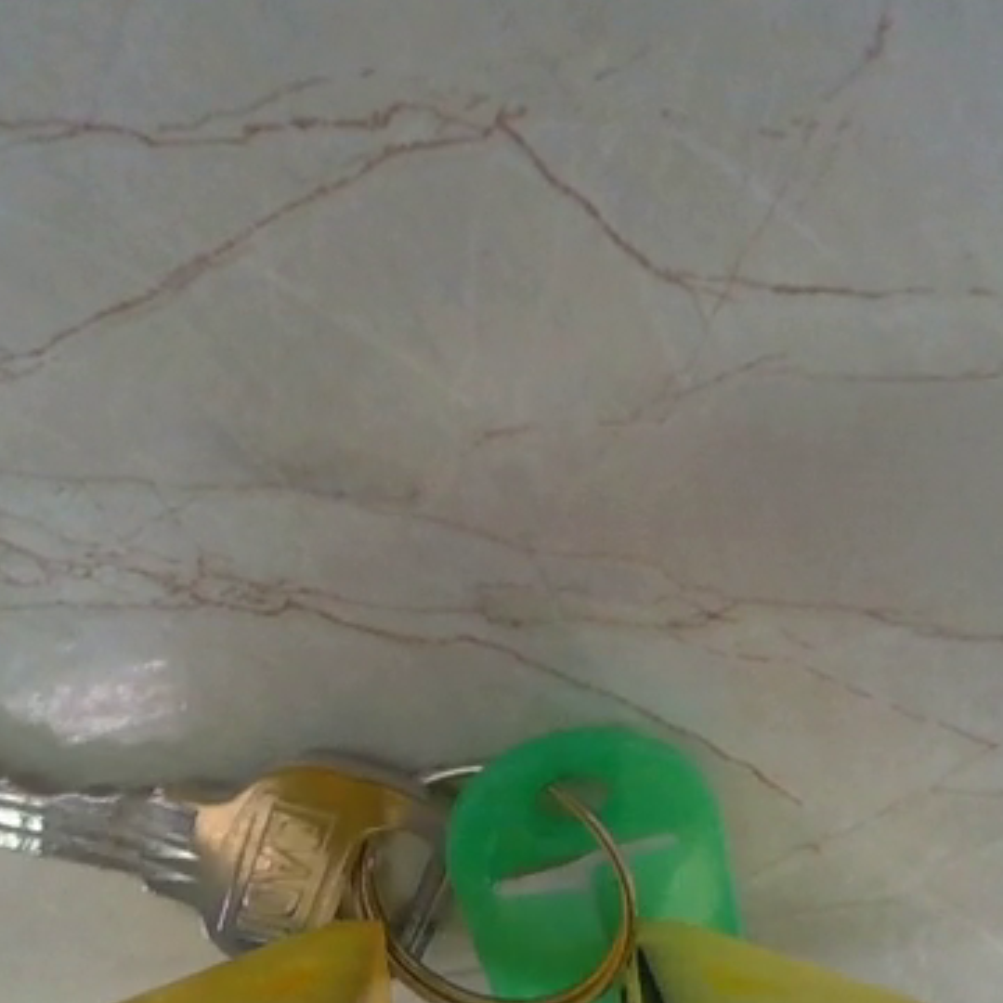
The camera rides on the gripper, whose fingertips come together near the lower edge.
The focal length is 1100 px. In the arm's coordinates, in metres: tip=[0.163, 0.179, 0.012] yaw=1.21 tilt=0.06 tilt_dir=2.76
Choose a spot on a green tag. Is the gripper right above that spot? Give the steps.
Green tag: at (592, 895)
Going straight down, the gripper lands at: (506, 976)
Offset right in the picture ≈ 0.007 m
Offset up in the picture ≈ 0.010 m
Picture right, in the arm's axes = (cos(yaw), sin(yaw)) = (cos(1.21), sin(1.21)) = (0.353, 0.936)
Picture up, in the arm's axes = (-sin(yaw), cos(yaw)) = (-0.936, 0.353)
Move = offset right * picture right + offset up * picture up = 0.007 * (0.353, 0.936) + 0.010 * (-0.936, 0.353) = (-0.007, 0.010) m
Goal = tip + move = (0.163, 0.179) + (-0.007, 0.010) = (0.156, 0.189) m
Length of the move = sqrt((-0.007)^2 + 0.010^2) = 0.012 m
Lined up (within 0.02 m)? 0.012 < 0.02, so yes
